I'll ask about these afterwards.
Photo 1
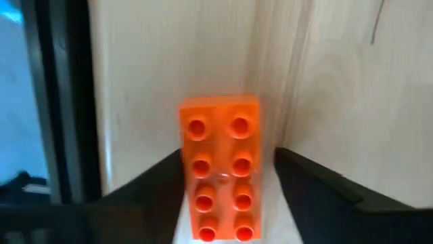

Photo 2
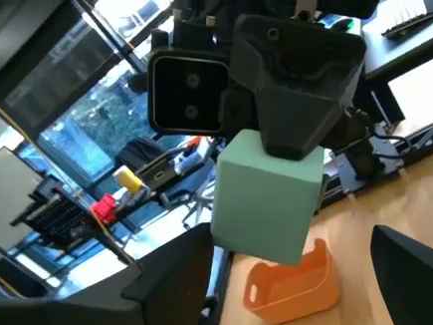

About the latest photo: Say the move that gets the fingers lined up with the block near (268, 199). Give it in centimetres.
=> left 0.9; up 1.8
